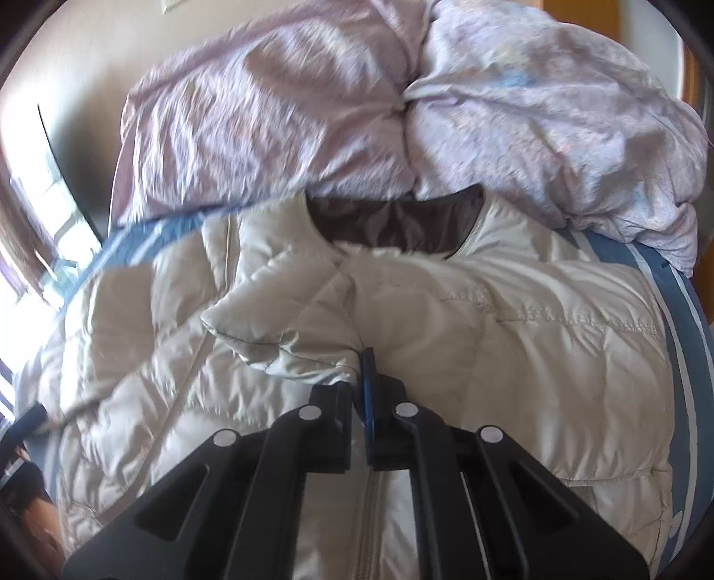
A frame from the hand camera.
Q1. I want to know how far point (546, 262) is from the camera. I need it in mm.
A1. Approximately 222 mm.

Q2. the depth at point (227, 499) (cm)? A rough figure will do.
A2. Point (227, 499) sits about 5 cm away.

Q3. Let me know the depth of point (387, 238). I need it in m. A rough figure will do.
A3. The camera is 0.27 m from point (387, 238).

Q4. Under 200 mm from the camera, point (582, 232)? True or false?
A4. False.

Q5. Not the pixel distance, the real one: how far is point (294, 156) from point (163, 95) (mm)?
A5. roughly 336 mm

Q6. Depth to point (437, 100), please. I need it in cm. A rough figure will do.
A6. 27 cm.

